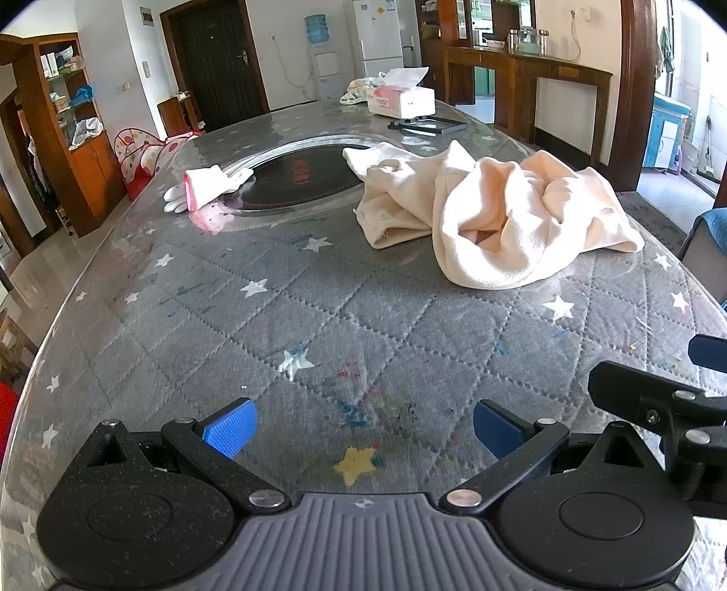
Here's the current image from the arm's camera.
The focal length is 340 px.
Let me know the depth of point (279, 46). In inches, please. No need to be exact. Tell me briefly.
Point (279, 46) sits 117 in from the camera.
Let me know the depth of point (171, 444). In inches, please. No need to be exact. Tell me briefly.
Point (171, 444) sits 3 in from the camera.
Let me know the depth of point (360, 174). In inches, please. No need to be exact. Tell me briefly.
Point (360, 174) sits 15 in from the camera.
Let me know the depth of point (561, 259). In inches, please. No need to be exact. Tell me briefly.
Point (561, 259) sits 9 in from the camera.
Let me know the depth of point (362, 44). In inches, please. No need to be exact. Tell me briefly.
Point (362, 44) sits 111 in from the camera.
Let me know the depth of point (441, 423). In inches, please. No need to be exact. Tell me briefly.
Point (441, 423) sits 7 in from the camera.
